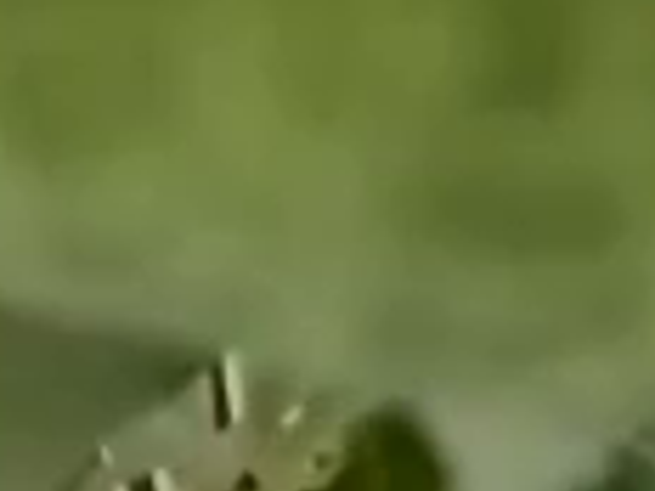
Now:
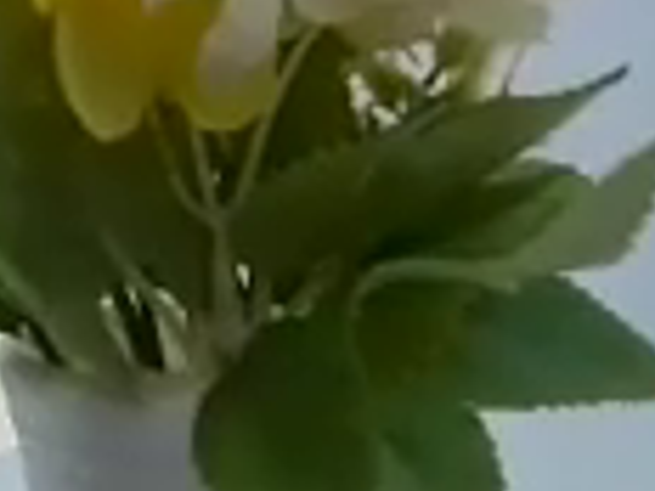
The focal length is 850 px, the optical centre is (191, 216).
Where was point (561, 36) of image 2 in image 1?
out of view
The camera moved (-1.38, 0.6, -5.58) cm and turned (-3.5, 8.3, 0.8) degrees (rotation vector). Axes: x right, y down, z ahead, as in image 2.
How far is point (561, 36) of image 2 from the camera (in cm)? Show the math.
In image 1: out of view, so can't triangulate
Estimated depth ≈ 91.3 cm
